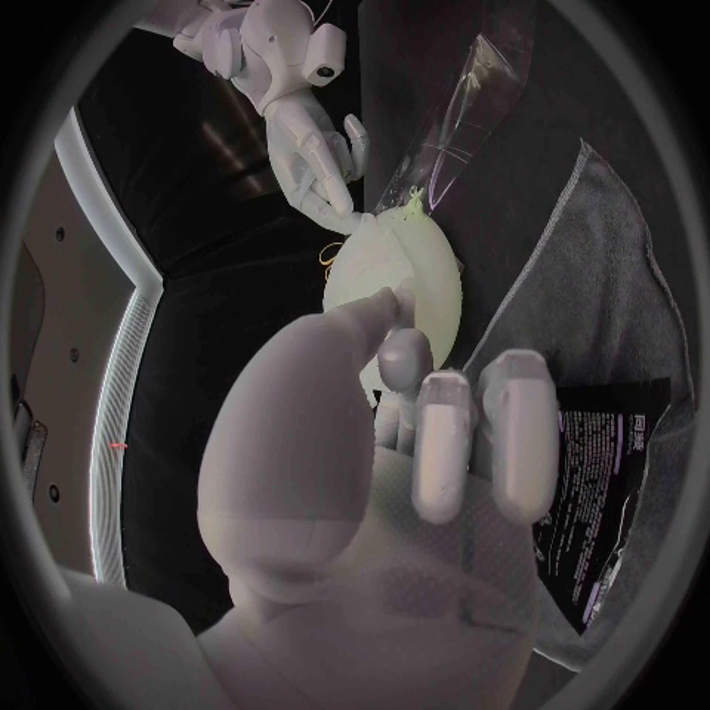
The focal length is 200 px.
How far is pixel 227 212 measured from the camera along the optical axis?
92.2 centimetres

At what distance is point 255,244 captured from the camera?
1029mm

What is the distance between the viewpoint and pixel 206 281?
977 millimetres

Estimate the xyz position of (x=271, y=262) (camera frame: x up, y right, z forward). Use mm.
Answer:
(413, -483, 997)

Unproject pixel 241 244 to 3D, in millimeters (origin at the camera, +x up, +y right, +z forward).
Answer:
(547, -719, 1035)

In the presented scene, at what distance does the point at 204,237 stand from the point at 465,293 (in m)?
1.440

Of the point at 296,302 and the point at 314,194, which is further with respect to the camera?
the point at 296,302

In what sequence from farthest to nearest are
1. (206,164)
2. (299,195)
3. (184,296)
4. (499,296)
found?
(184,296) > (206,164) > (299,195) > (499,296)

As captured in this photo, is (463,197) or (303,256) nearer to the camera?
(463,197)

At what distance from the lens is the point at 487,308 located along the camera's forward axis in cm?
17.6

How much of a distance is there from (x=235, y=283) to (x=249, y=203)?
0.394 meters

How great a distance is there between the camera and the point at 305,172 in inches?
8.60

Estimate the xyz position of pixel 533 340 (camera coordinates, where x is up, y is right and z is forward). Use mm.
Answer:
(9, 137, 122)

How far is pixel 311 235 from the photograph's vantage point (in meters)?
1.025

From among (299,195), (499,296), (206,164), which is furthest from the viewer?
(206,164)

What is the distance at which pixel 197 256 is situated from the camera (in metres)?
1.023

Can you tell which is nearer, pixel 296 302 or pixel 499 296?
pixel 499 296

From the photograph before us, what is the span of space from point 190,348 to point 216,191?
2.354 feet

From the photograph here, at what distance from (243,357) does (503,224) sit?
971 mm

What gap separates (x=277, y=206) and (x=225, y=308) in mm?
566

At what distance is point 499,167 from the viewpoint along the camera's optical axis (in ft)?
0.385

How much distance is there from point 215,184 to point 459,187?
4.089 feet

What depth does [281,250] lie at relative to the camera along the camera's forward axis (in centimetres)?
100.9
